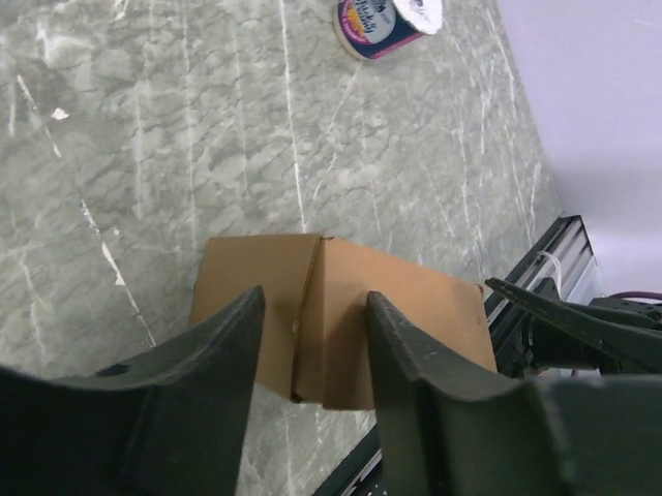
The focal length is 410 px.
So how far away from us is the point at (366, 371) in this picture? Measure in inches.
About 5.6 inches from the camera.
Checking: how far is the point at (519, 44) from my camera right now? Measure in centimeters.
59.0 centimeters.
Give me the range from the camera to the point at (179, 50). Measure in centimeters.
Close to 23.8 centimeters.
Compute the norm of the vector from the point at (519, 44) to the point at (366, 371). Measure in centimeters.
~62.6 centimeters
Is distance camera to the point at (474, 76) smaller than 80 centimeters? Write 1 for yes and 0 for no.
1
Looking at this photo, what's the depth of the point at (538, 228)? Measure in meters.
It's 0.543 meters away.
